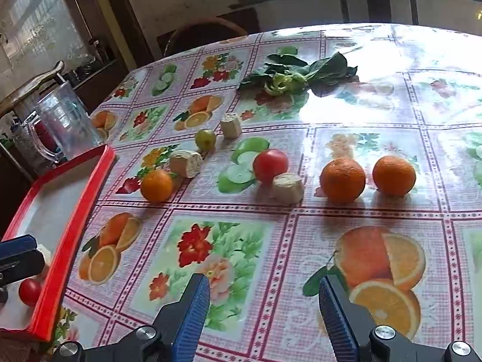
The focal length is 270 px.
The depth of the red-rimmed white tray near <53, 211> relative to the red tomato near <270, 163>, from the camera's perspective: farther.
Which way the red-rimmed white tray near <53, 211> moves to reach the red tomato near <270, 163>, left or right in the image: right.
